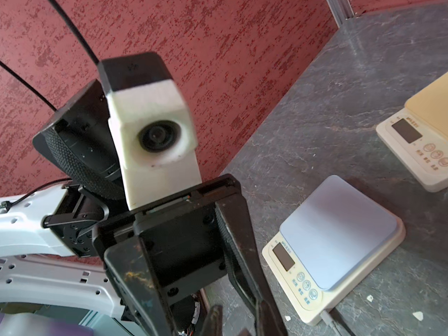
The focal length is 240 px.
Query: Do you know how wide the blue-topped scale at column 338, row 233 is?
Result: roughly 17.2 cm
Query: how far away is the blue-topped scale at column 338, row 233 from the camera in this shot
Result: roughly 32.7 cm
